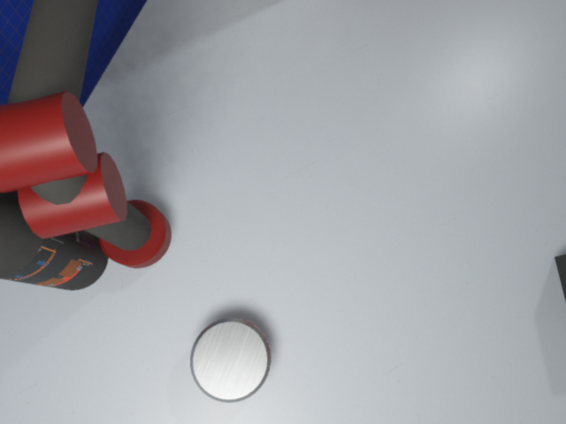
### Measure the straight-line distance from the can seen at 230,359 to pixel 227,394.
About 3.4 centimetres.

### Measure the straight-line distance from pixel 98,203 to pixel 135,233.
About 12.2 centimetres.

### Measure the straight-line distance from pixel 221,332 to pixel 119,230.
About 15.1 centimetres.

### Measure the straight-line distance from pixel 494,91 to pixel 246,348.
About 45.1 centimetres.

